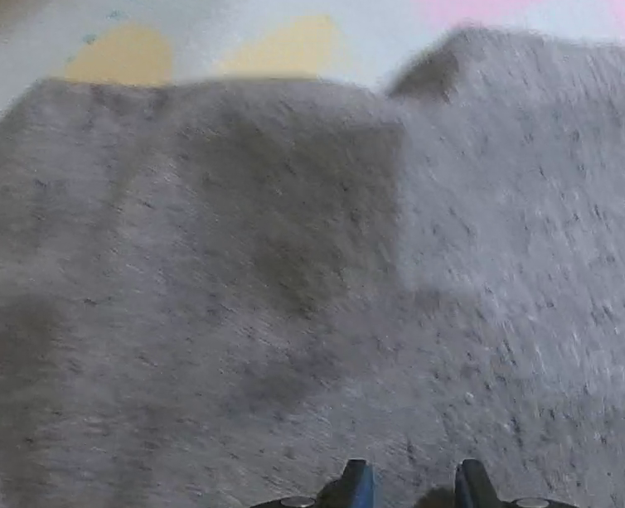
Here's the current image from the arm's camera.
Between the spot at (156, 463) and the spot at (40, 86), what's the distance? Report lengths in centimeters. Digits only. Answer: 17.4
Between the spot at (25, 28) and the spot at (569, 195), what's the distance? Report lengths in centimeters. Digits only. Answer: 28.6
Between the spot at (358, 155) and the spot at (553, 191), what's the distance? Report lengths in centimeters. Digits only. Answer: 6.7
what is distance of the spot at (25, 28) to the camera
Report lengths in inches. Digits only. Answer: 11.7
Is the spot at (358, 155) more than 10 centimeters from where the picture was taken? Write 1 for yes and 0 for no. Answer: 1
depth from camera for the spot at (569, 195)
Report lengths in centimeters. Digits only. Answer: 19.7
